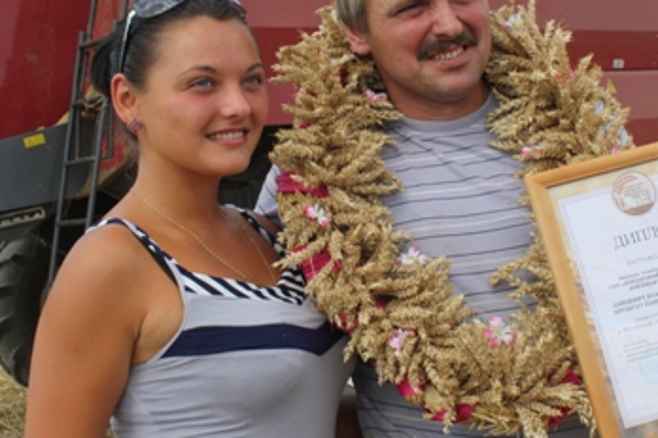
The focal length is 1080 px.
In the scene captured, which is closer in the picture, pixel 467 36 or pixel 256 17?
pixel 467 36

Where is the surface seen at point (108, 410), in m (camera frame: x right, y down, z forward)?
(-0.32, 0.28, 1.59)

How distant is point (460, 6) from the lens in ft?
6.36

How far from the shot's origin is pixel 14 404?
18.9ft

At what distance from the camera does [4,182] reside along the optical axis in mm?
4670

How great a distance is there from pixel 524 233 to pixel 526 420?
1.11ft

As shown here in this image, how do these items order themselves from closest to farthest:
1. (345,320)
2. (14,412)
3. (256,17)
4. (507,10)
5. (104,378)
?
1. (104,378)
2. (345,320)
3. (507,10)
4. (256,17)
5. (14,412)

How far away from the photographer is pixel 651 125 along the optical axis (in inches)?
243

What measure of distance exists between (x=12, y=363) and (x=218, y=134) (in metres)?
4.05

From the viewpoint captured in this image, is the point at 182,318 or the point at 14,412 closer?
the point at 182,318

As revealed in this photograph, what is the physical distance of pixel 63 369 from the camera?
1.55 m

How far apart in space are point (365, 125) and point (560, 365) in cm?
57

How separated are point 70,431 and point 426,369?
61 cm

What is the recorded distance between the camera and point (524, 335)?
1861 millimetres

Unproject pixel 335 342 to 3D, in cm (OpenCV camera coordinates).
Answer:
(1, 21, 186)

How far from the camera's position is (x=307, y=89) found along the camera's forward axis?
2.09 meters

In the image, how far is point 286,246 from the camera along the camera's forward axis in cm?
194

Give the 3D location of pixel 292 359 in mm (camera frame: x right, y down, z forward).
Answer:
(-57, 218, 1685)

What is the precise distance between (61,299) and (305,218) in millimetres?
531

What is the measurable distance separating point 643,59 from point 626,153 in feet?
15.4

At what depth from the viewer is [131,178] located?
4946 millimetres

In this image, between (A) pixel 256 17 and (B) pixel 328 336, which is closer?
(B) pixel 328 336

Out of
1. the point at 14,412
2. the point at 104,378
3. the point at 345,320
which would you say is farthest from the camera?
the point at 14,412
